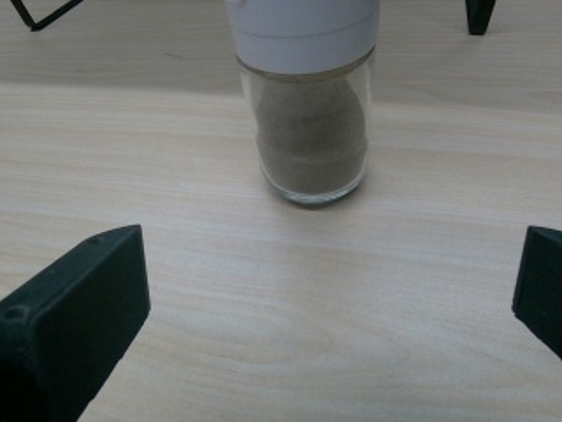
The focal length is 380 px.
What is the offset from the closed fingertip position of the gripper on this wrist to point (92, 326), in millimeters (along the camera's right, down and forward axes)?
(-46, 14, -44)

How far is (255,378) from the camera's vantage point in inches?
5.84

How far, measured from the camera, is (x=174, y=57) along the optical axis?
0.341 metres

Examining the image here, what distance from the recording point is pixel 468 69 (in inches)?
10.85

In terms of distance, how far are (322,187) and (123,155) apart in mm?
141

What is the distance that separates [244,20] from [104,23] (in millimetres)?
355

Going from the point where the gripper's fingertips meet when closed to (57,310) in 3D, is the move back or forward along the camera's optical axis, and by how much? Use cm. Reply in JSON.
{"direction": "back", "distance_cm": 5.2}

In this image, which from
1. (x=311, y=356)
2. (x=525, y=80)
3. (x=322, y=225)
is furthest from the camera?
(x=525, y=80)

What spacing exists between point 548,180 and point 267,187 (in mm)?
151

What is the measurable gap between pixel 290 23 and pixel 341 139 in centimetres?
5.8

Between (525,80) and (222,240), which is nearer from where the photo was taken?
(222,240)

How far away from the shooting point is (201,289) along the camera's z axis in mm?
178

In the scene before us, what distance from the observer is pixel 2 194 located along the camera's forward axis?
0.241 m

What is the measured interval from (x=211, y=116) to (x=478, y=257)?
0.193 metres

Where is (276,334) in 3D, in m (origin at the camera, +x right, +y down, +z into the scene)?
(-0.002, 0.052, 0.159)

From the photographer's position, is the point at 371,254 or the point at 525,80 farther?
the point at 525,80

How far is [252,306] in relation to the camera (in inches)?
6.67

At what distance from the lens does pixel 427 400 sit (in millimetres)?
136

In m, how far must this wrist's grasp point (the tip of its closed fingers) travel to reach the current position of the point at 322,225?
0.083

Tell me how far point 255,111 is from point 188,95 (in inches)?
5.71

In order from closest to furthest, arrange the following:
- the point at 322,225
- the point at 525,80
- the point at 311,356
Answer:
the point at 311,356, the point at 322,225, the point at 525,80

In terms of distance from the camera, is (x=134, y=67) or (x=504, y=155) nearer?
(x=504, y=155)

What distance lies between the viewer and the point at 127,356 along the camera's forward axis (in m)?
0.160

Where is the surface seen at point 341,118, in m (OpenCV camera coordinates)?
(0.026, -0.039, 0.162)

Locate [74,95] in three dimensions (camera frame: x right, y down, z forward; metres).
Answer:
(-0.167, -0.093, 0.314)

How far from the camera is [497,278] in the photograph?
6.43 inches

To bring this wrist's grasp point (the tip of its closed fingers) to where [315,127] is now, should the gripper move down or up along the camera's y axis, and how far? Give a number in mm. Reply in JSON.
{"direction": "up", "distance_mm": 42}
